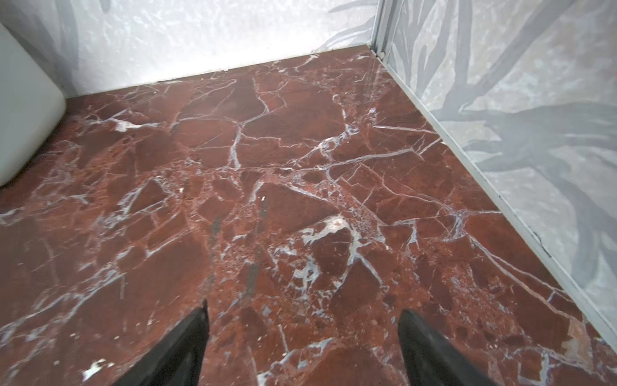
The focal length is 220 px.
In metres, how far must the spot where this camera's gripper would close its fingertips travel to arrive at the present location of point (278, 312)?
0.110

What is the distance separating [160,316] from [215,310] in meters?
0.049

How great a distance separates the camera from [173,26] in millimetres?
370

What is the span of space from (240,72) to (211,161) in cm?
19.5

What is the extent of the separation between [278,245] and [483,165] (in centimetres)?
29.8

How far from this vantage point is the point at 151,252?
0.226m

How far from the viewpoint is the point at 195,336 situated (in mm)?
82

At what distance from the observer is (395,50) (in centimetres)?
41.4

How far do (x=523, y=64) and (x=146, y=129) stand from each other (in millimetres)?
481

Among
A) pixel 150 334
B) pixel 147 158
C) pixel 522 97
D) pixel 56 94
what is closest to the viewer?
pixel 150 334

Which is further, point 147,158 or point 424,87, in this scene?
point 424,87

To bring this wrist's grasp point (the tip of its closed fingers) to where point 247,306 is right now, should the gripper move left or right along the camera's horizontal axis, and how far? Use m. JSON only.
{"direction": "left", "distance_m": 0.047}

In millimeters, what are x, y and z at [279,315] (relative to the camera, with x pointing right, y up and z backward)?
(-19, -99, -190)

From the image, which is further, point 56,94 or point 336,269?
point 56,94

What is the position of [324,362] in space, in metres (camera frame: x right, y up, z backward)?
(0.019, -0.124, -0.172)

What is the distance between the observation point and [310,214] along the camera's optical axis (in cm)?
24.0

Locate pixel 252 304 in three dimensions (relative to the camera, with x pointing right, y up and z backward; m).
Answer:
(-0.043, -0.093, -0.196)

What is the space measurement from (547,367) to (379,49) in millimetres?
480

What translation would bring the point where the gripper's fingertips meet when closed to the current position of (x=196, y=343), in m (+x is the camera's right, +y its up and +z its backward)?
(-0.039, -0.003, 0.011)

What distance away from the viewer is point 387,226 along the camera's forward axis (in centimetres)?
22.9

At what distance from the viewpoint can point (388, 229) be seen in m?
0.227

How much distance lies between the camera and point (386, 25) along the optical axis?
40.8 cm

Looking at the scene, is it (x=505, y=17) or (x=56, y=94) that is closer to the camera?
(x=505, y=17)

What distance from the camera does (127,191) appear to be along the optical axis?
26.7 centimetres

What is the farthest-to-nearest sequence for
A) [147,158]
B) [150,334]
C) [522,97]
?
[147,158], [522,97], [150,334]

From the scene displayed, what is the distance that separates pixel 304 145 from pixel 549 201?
0.279 meters

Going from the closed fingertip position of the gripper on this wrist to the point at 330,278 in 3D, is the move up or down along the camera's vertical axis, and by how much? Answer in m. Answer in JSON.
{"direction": "down", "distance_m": 0.023}
